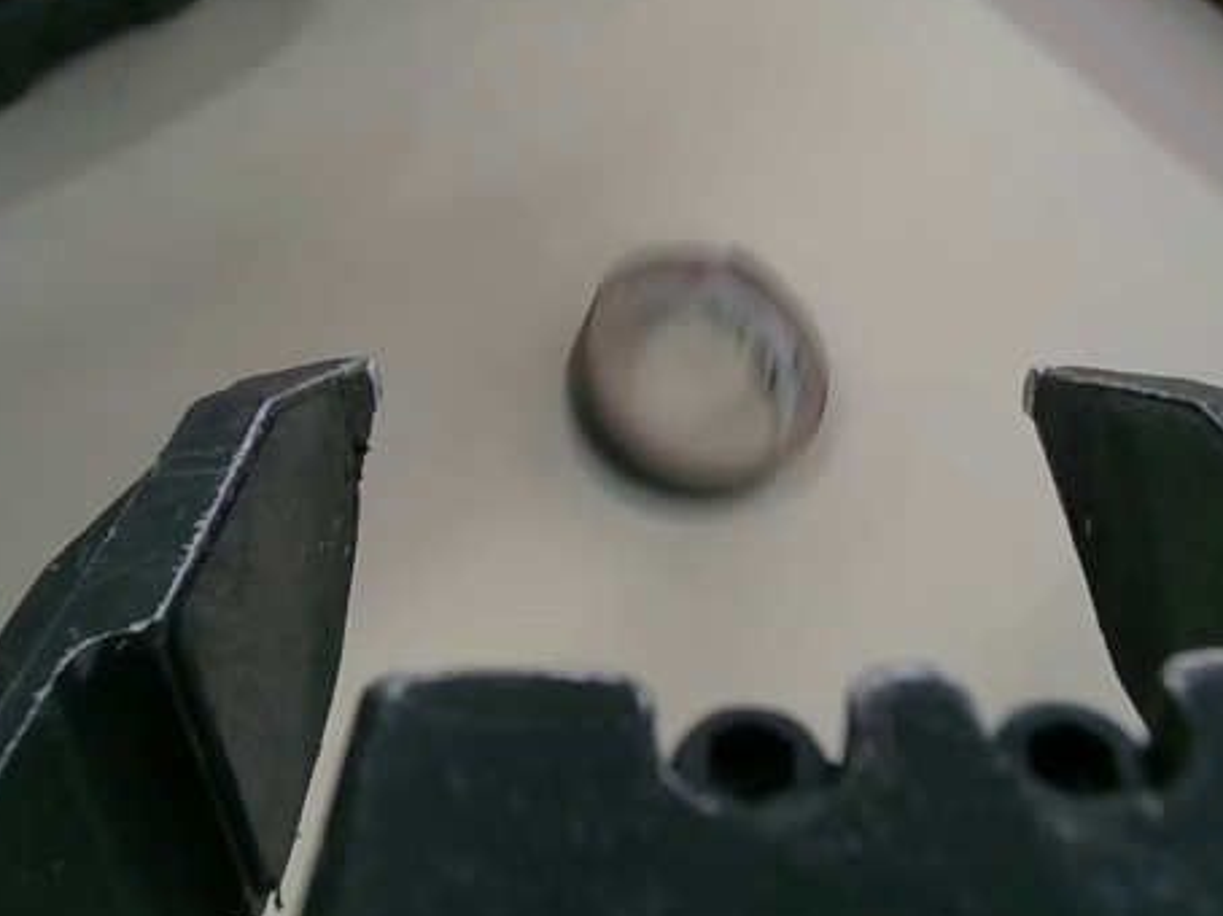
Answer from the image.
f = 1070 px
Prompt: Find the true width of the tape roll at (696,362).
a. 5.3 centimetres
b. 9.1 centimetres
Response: a

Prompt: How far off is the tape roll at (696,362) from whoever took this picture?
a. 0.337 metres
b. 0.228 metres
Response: b

